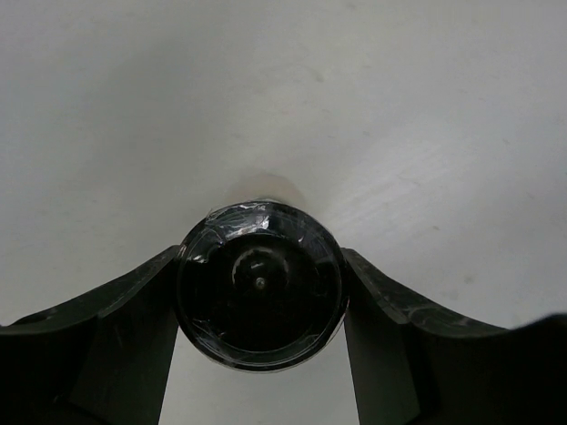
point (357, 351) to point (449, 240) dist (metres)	0.171
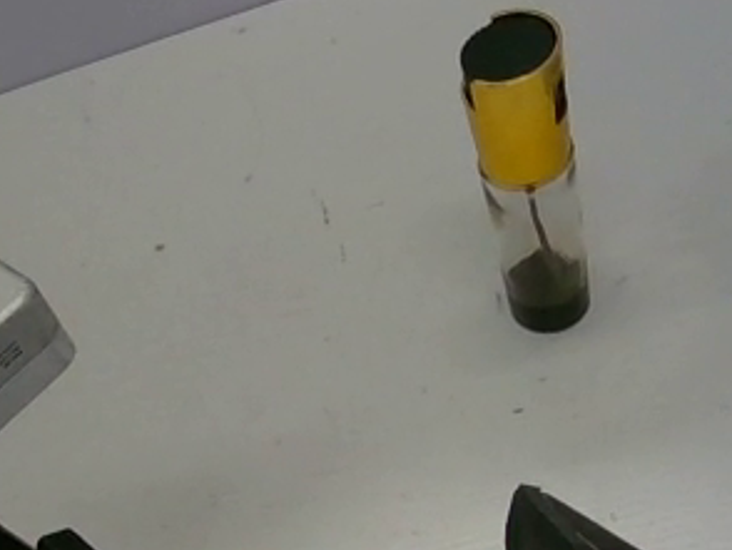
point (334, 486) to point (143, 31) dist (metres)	0.437
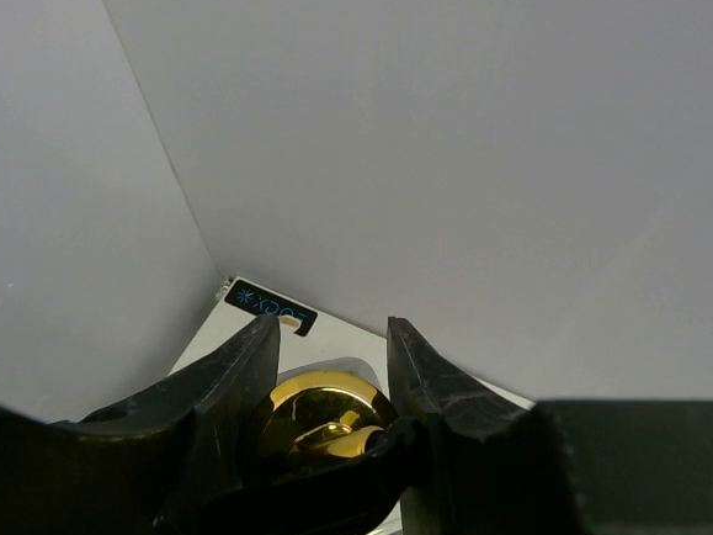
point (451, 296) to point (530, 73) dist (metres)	0.226
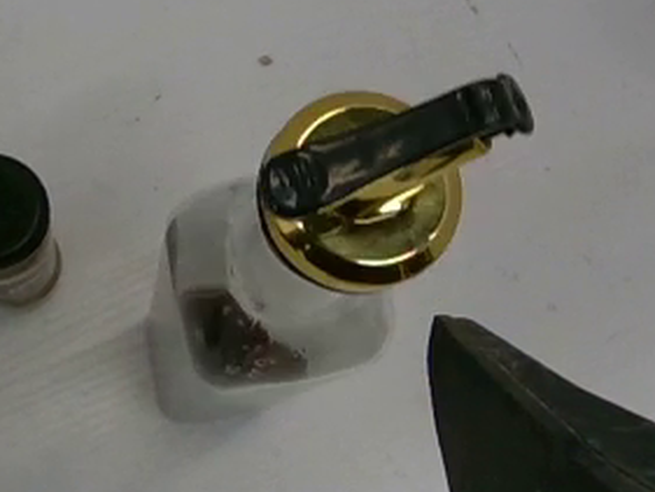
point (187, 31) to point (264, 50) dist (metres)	0.039
